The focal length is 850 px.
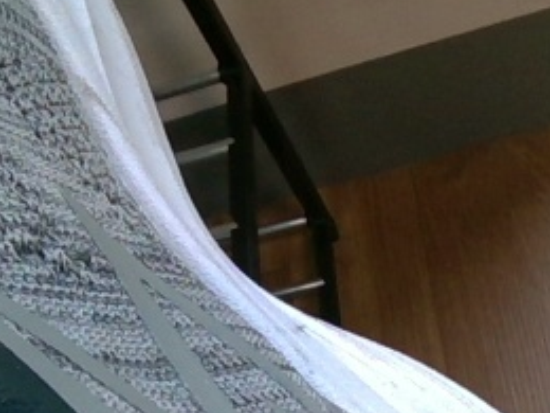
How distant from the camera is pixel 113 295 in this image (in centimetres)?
9.9

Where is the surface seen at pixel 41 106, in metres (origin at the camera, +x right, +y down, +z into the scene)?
(-0.038, -0.016, 0.143)

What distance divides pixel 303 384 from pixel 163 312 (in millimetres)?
19

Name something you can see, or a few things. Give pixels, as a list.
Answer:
- rack [252,157]

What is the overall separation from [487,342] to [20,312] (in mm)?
582

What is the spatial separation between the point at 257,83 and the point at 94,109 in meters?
0.396

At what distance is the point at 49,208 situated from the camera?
112mm

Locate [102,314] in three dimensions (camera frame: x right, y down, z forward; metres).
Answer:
(-0.019, 0.012, 0.094)

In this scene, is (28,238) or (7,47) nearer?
(28,238)

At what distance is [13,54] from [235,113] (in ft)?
1.244

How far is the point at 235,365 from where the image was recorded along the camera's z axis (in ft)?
0.318

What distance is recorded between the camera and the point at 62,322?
0.089 m

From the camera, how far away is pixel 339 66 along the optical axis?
57.9 centimetres

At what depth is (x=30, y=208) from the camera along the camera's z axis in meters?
0.109

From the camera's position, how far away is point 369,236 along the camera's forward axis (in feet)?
2.390

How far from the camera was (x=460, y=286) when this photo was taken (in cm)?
66.6
